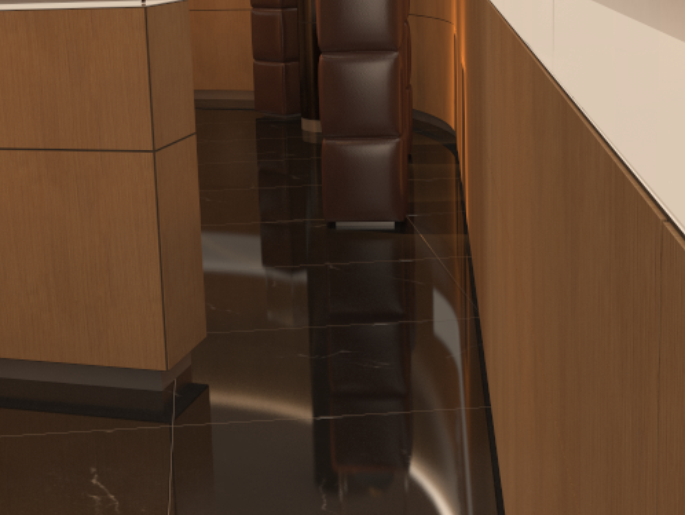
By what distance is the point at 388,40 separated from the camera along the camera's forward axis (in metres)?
6.74

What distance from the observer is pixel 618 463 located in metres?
1.27

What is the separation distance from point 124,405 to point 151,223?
682mm

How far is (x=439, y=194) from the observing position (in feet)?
25.7

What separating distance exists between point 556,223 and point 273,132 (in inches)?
342

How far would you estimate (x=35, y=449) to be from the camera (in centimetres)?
414

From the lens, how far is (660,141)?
39.8 inches

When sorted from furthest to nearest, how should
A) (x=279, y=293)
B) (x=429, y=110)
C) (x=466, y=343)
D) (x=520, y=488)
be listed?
(x=429, y=110)
(x=279, y=293)
(x=466, y=343)
(x=520, y=488)

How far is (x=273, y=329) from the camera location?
5.31m

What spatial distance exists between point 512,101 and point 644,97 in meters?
1.69

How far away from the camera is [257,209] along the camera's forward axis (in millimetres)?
7566

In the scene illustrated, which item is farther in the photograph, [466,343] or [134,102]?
[466,343]

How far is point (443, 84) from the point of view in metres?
10.00

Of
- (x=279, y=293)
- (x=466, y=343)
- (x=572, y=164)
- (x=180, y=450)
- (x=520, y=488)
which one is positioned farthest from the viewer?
(x=279, y=293)

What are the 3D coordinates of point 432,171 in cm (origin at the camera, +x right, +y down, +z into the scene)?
(63, -60, 858)

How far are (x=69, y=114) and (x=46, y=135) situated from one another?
0.43ft

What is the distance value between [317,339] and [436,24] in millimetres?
5453

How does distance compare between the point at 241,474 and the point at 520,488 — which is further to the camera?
the point at 241,474

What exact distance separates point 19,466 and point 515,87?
88.1 inches

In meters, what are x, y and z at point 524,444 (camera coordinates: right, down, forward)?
(0.38, 0.38, 2.60)

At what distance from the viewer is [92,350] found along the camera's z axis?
15.1 ft

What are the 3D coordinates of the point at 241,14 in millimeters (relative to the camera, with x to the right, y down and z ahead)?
(-1026, -2470, 12250)

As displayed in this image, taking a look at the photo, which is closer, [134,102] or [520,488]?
[520,488]
